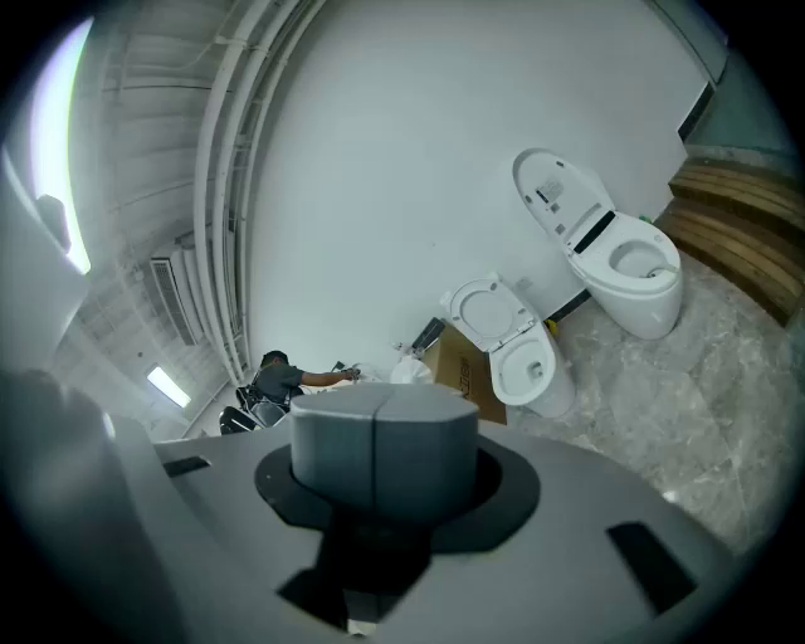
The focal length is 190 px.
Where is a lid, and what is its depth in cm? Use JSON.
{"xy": [484, 310], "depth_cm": 97.0}
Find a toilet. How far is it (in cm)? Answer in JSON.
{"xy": [530, 370], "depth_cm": 97.9}
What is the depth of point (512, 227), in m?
0.94
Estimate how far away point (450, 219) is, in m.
1.02
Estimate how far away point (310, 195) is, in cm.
112.4
